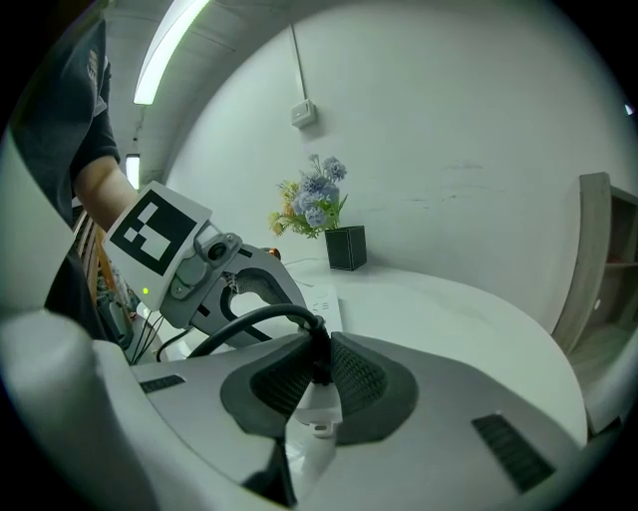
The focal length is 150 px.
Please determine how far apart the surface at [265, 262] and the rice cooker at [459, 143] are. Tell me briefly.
This photo doesn't show any rice cooker.
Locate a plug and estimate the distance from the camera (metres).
[319, 363], 0.109 m
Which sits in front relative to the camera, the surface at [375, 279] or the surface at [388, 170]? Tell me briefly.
The surface at [375, 279] is nearer the lens.
